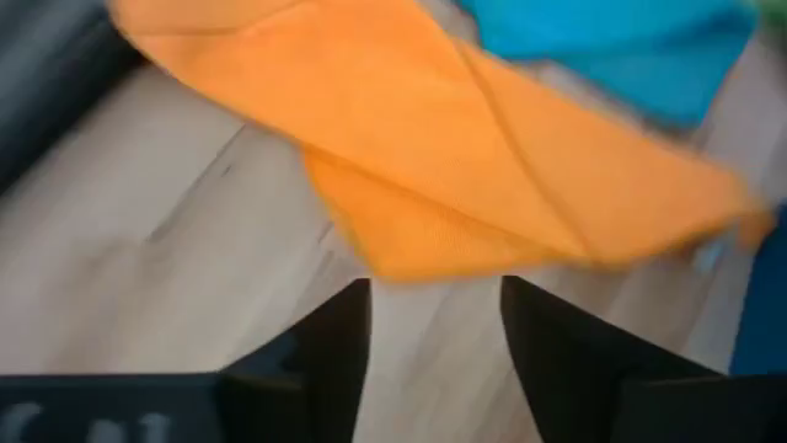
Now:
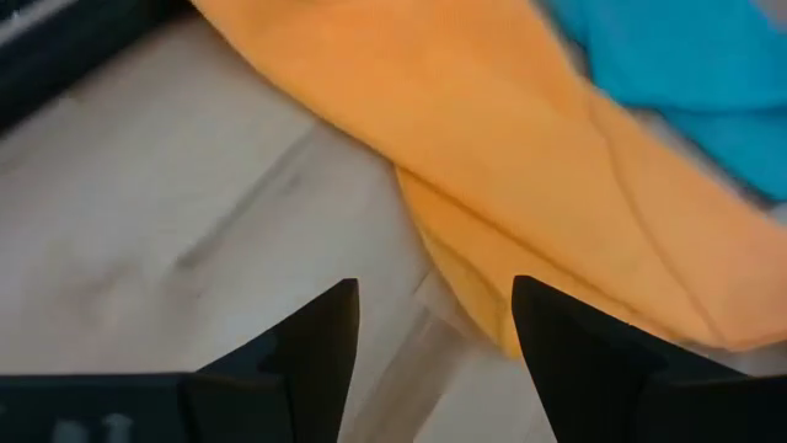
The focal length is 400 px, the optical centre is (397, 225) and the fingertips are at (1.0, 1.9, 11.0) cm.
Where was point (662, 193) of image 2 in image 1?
[548, 134]
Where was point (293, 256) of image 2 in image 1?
[229, 224]
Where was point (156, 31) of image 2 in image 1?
[128, 77]
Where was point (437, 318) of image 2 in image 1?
[339, 258]
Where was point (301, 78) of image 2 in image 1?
[229, 92]
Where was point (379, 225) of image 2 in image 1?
[293, 195]
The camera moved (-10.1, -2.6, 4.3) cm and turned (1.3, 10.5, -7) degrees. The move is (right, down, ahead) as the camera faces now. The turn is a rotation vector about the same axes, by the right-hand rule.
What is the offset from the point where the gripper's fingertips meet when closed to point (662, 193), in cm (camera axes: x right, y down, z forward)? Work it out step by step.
Same point in image 1: (548, 134)
Lens distortion: small
Corrected for the turn = (548, 134) rotated by (-1.3, -10.5, 7) degrees = (477, 162)
Disparity in x = 477 - 662 = -185 px
Pixels from centre = 477 - 397 = 80 px
Depth = (focal length × move right - pixels from centre × move ahead) / disparity = (400 × (-10.1) - 80 × 4.3) / (-185) = (-4040 - 344) / (-185) = -4384 / (-185) = 23.7 cm
Right of the camera ≈ 15.9 cm
Down from the camera ≈ -1.9 cm
From the fingertips = (right, down, depth) - fingertips = (15.9, -1.9, 23.7) - (1.0, 1.9, 11.0) = (14.9, -3.8, 12.7) cm
Between the fingers? no
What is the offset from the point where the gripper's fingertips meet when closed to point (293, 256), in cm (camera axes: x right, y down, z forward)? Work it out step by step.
Same point in image 1: (229, 224)
Lens distortion: small
Corrected for the turn = (229, 224) rotated by (-1.3, -10.5, 7) degrees = (136, 206)
Disparity in x = 136 - 293 = -157 px
Pixels from centre = 136 - 397 = -261 px
Depth = (focal length × move right - pixels from centre × move ahead) / disparity = (400 × (-10.1) - (-261) × 4.3) / (-157) = (-4040 - (-1122.3)) / (-157) = -2917.7 / (-157) = 18.6 cm
Right of the camera = (x - centre x) × depth / focal length = (293 - 397) × 18.6 / 400 = -4.8 cm
Down from the camera = (y - centre y) × depth / focal length = (256 - 225) × 18.6 / 400 = 1.4 cm
From the fingertips = (right, down, depth) - fingertips = (-4.8, 1.4, 18.6) - (1.0, 1.9, 11.0) = (-5.8, -0.5, 7.6) cm
Between the fingers? no
